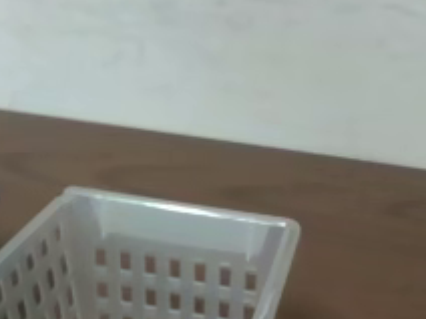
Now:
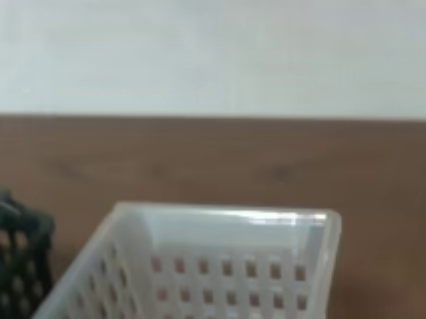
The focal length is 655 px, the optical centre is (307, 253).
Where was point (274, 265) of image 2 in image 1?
[224, 271]
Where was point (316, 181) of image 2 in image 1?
[269, 206]
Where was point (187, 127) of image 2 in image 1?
[146, 140]
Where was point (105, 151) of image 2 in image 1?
[57, 151]
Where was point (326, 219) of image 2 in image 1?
[285, 228]
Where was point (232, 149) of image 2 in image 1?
[189, 166]
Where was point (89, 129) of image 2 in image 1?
[43, 128]
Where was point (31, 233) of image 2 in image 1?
out of view
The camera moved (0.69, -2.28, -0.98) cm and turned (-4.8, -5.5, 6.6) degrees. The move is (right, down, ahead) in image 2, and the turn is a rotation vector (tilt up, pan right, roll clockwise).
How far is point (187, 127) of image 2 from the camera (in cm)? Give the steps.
In image 1: (146, 140)
Lens distortion: small
Without the rotation = (146, 140) rotated by (4.8, 5.5, -6.6) degrees = (194, 101)
Shift in y = 101 - 127 = -26 px
Pixels from centre = 101 - 253 = -152 px
Depth = (focal length × move down - pixels from centre × move ahead) / shift = (655 × (-2.28) - (-152) × (-0.98)) / (-26) = (-1493.4 - 148.96) / (-26) = -1642.36 / (-26) = 63.2 cm
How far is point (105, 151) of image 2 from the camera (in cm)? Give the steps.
In image 1: (57, 151)
Lens distortion: small
Without the rotation = (57, 151) rotated by (4.8, 5.5, -6.6) degrees = (111, 124)
Shift in y = 124 - 151 = -27 px
Pixels from centre = 124 - 253 = -129 px
Depth = (focal length × move down - pixels from centre × move ahead) / shift = (655 × (-2.28) - (-129) × (-0.98)) / (-27) = (-1493.4 - 126.42) / (-27) = -1619.82 / (-27) = 60.0 cm
